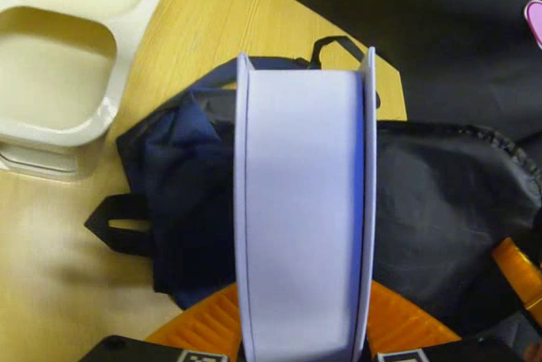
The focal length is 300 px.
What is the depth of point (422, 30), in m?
0.525
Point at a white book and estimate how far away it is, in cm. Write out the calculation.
Pixel: (304, 235)
Edge pixels: (234, 245), (374, 245)
Size in pixels = 374 − 234 = 140 px
Real size ≈ 4.3 cm
Distance from the camera = focal length × real size / size in pixels = 300 × 4.3 / 140 = 9.2 cm
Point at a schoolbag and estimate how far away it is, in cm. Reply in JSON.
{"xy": [454, 216], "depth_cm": 25.7}
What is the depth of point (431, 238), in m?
0.255
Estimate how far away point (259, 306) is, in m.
0.085
